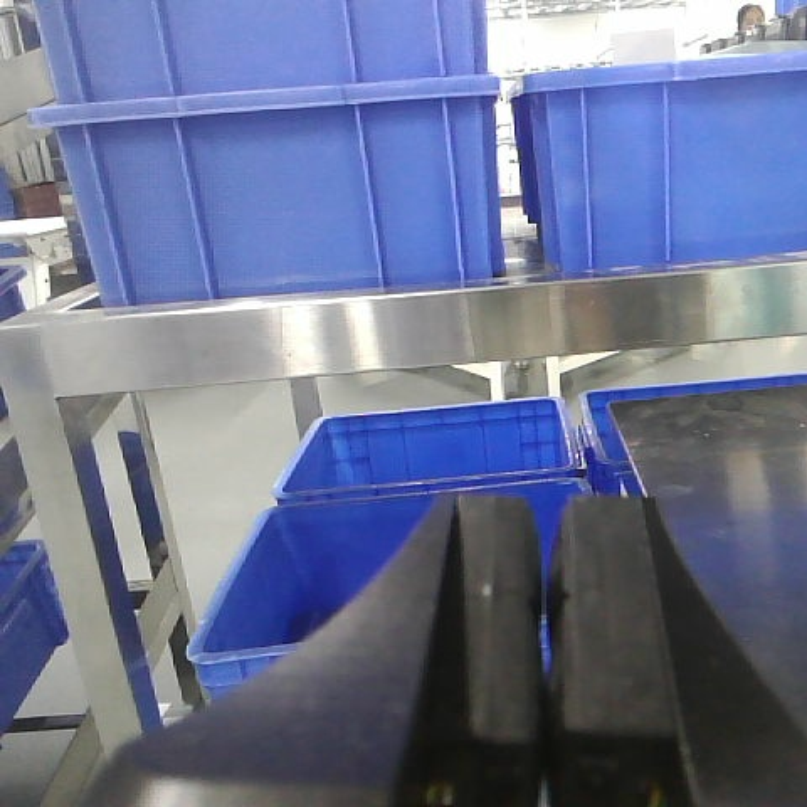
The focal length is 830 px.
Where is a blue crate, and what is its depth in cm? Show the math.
Position in the image: (357, 185)
Opposite edges: (78, 203), (494, 179)
Span in pixels = √((494 − 78)² + (203 − 179)²) = 417 px
True span ≈ 32.3 cm
Distance = focal length × true span ÷ span in pixels = 830 × 32.3 ÷ 417 = 64.3 cm
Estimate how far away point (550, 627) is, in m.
0.094
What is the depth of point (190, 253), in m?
0.662
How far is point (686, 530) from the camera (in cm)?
46.0
